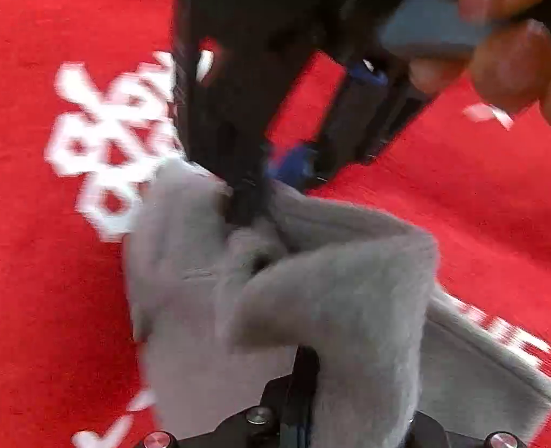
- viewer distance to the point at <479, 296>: 22.2 centimetres
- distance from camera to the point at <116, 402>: 28.8 centimetres
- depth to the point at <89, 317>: 28.5 centimetres
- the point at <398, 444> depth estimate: 6.5 centimetres
